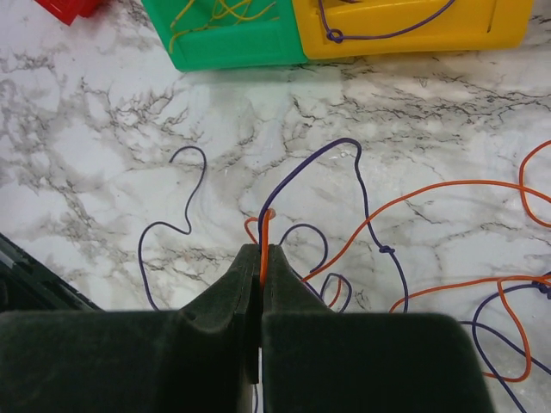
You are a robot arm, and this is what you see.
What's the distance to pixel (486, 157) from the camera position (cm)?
20.3 centimetres
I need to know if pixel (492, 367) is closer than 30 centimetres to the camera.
yes
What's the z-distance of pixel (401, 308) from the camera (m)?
0.217 metres
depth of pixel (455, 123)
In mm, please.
212 millimetres
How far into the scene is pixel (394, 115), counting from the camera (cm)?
22.9 centimetres
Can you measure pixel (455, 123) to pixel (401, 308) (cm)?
12.3 centimetres
